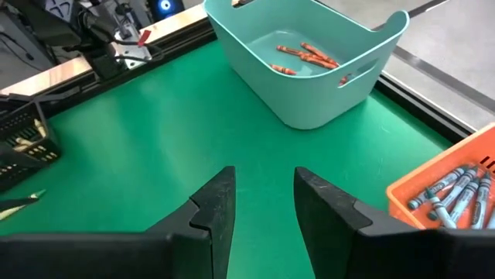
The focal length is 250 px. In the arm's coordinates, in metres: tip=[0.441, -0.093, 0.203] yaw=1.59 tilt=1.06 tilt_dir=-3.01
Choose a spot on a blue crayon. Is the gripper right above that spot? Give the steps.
Blue crayon: pixel (466, 196)
Going straight down, the gripper lands at: (293, 277)
Offset right in the image ≈ 0.193 m
Offset up in the image ≈ 0.068 m
Image right, in the arm's axes = (cos(yaw), sin(yaw)) = (cos(1.59), sin(1.59)) = (-0.019, 1.000)
Image up, in the arm's axes = (-sin(yaw), cos(yaw)) = (-1.000, -0.019)
Move = offset right × image right + offset up × image up = 0.193 × (-0.019, 1.000) + 0.068 × (-1.000, -0.019) = (-0.072, 0.192) m
New position = tip + move = (0.441, -0.093) + (-0.072, 0.192) = (0.369, 0.099) m
Distance to move = √((-0.072)² + 0.192²) = 0.205 m
Lined up (within 0.02 m)? 0.205 ≥ 0.02, so no
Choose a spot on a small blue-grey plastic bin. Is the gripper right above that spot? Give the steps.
Small blue-grey plastic bin: pixel (306, 98)
Going straight down, the gripper lands at: (293, 277)
Offset right in the image ≈ 0.039 m
Offset up in the image ≈ 0.167 m
Image right, in the arm's axes = (cos(yaw), sin(yaw)) = (cos(1.59), sin(1.59)) = (-0.019, 1.000)
Image up, in the arm's axes = (-sin(yaw), cos(yaw)) = (-1.000, -0.019)
Move = offset right × image right + offset up × image up = 0.039 × (-0.019, 1.000) + 0.167 × (-1.000, -0.019) = (-0.168, 0.036) m
New position = tip + move = (0.441, -0.093) + (-0.168, 0.036) = (0.273, -0.057) m
Distance to move = √((-0.168)² + 0.036²) = 0.172 m
Lined up (within 0.02 m)? 0.172 ≥ 0.02, so no
